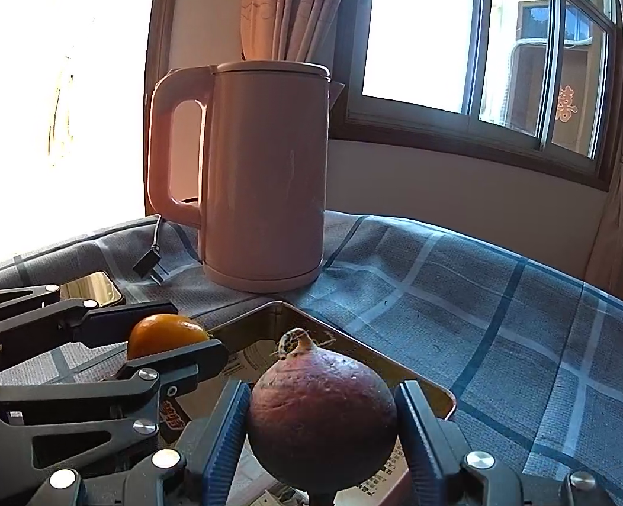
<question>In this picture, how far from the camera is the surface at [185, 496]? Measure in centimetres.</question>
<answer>I'd estimate 6.4 cm.</answer>
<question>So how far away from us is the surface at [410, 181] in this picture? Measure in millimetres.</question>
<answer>It's 1259 mm away.</answer>
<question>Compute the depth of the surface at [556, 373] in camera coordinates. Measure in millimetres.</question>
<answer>About 253 mm from the camera.</answer>
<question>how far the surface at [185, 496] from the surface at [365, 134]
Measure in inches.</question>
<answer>Somewhere around 46.3 in.</answer>
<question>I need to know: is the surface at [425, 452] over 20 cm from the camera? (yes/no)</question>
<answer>no</answer>
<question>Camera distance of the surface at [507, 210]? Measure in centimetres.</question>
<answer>Approximately 147.2 cm.</answer>
